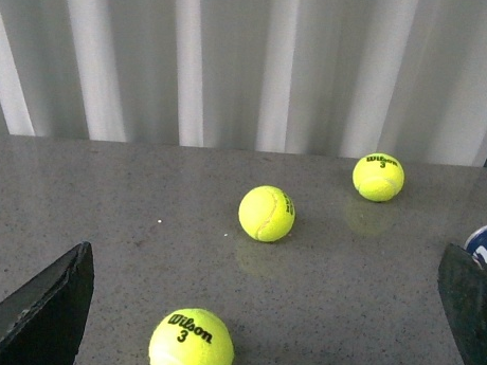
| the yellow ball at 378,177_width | 6.8cm |
